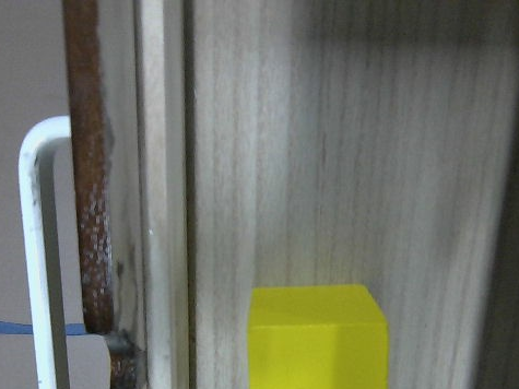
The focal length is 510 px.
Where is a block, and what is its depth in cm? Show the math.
Location: (317, 370)
Edge pixels: (248, 372), (388, 367)
Size in the image = √((388 − 248)² + (372 − 367)²) = 140 px
Actual size ≈ 4.9 cm
Distance from the camera = focal length × actual size ÷ size in the image = 510 × 4.9 ÷ 140 = 17.9 cm
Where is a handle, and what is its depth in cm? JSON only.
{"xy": [45, 306], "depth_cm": 18.8}
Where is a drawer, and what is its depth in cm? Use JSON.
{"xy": [355, 164], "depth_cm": 20.8}
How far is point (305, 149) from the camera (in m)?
0.206
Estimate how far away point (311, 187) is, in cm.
21.0
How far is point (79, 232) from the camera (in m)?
0.142
